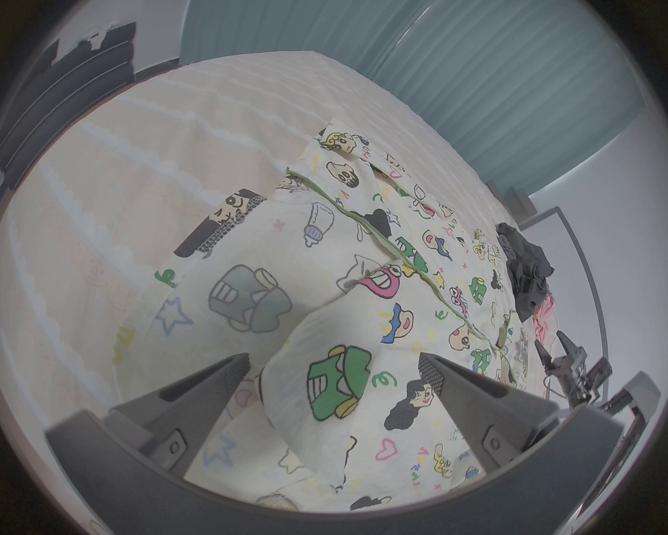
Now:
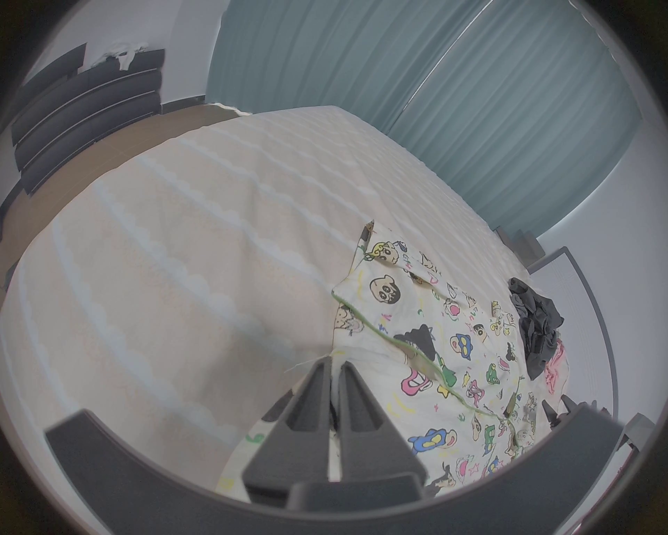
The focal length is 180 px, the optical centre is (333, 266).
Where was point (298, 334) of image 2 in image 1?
[233, 188]
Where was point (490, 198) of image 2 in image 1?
[480, 149]
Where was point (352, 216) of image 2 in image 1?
[312, 120]
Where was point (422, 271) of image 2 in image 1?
[382, 163]
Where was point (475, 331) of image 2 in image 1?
[453, 239]
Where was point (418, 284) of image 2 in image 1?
[382, 179]
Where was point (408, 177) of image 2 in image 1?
[386, 110]
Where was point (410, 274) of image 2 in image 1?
[370, 165]
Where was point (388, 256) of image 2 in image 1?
[343, 145]
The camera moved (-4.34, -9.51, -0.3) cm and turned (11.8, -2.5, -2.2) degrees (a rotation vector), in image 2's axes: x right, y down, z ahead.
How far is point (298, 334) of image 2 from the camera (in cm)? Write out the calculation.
Same point in image 1: (233, 188)
Lens distortion: too large to triangulate
Estimated depth ≈ 14.5 cm
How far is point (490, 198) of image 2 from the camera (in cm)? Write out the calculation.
Same point in image 1: (480, 149)
Lens distortion: too large to triangulate
Estimated depth ≈ 110.2 cm
